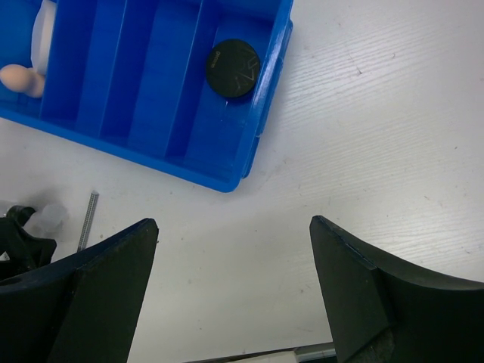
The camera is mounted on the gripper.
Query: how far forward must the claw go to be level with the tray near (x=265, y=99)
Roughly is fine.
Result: Depth-wise, along the approach, the tray near (x=265, y=99) lies in front of the fingers by 0.15 m.
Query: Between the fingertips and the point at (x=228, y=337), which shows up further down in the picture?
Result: The point at (x=228, y=337) is further down in the picture.
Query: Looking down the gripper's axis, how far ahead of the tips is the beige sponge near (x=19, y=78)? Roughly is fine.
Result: For the fingertips to be even with the beige sponge near (x=19, y=78), the arm must advance 0.25 m.
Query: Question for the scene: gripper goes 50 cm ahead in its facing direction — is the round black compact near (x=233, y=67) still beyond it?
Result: nope
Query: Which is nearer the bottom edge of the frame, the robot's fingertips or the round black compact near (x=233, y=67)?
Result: The robot's fingertips are nearer the bottom of the frame than the round black compact near (x=233, y=67).
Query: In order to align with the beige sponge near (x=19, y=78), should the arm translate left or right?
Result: From the hand's current position, the beige sponge near (x=19, y=78) is to the left.
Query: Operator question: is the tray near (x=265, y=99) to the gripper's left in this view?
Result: nope
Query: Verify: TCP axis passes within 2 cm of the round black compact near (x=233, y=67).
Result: nope
